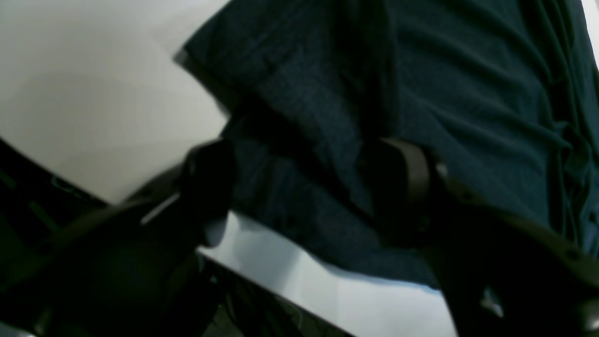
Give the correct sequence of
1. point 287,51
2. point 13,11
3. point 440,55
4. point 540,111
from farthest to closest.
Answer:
point 540,111 → point 440,55 → point 287,51 → point 13,11

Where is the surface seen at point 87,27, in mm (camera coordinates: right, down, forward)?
(-76, -50, 94)

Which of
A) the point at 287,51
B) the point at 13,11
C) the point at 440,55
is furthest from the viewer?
the point at 440,55

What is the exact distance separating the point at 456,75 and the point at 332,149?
0.129 metres

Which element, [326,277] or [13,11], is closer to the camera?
[13,11]

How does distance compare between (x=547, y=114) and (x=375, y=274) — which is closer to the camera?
(x=375, y=274)

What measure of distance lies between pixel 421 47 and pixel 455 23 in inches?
1.69

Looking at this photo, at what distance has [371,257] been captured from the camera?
154 mm

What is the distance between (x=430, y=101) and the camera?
0.183 metres

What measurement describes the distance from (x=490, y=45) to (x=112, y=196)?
0.912ft

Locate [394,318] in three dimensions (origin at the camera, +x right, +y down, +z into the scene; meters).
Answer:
(0.063, 0.099, 0.169)

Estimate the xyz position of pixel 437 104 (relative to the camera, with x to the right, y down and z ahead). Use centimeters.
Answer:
(10.1, -4.7, 18.7)

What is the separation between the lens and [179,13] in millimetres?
107

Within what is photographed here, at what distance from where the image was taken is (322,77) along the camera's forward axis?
0.456 feet

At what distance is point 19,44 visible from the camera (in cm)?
8.6

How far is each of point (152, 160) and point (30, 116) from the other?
0.127 feet

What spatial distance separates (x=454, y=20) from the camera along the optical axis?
0.188 m

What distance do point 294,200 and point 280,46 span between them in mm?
77

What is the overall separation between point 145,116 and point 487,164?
0.250m

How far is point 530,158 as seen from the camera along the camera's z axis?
0.251 meters

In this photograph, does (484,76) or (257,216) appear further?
(484,76)

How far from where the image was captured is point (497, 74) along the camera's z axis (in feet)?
0.695

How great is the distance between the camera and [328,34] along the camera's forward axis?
140mm
